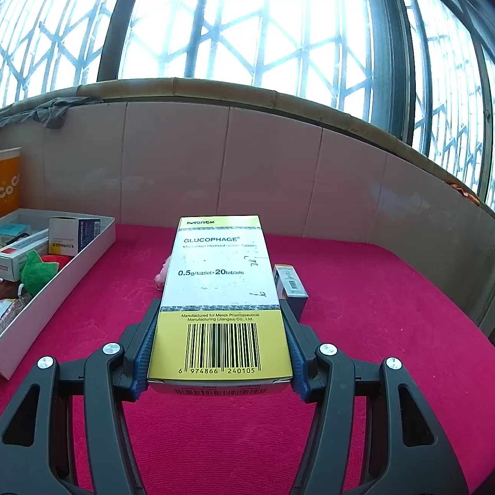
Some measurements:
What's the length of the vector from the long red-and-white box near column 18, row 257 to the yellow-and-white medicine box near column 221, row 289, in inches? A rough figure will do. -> 9 inches
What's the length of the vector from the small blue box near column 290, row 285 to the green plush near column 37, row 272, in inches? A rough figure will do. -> 11 inches
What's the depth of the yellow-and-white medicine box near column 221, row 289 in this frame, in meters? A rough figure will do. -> 0.11 meters
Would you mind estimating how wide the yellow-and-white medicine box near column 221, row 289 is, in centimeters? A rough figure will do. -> 5 centimeters
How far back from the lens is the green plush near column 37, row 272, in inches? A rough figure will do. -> 7 inches
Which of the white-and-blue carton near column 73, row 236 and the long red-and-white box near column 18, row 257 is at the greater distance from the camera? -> the white-and-blue carton
